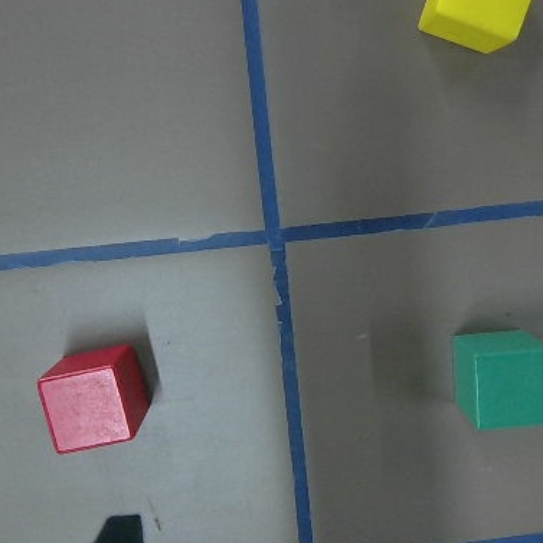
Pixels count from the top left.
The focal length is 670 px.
Operator: Does the red block fit in 10cm of space side to side?
Robot: yep
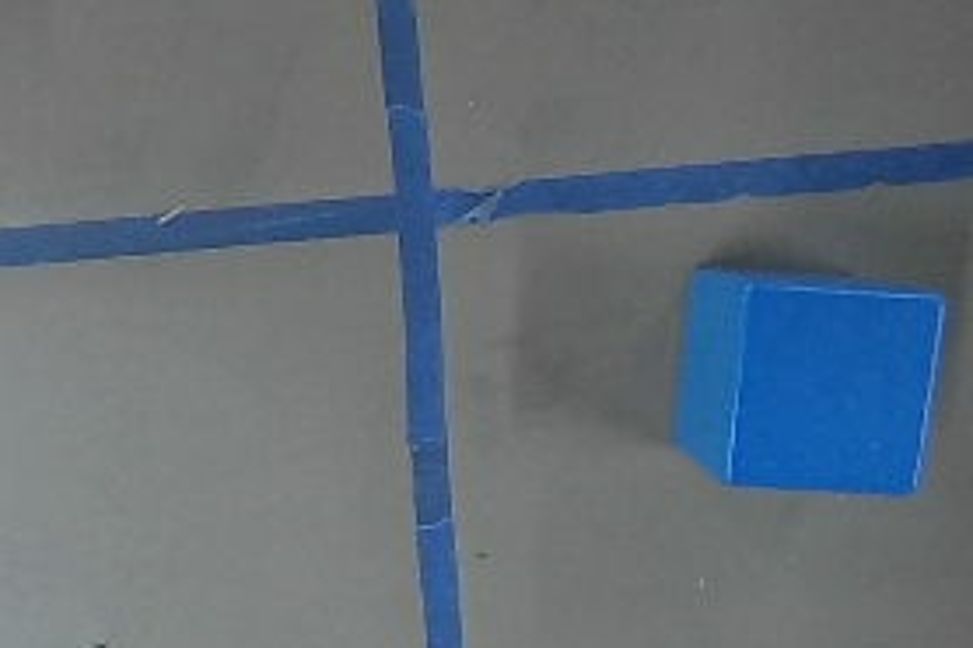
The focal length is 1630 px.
Operator: Does the blue block fit in 3.3cm of space side to side?
Robot: nope
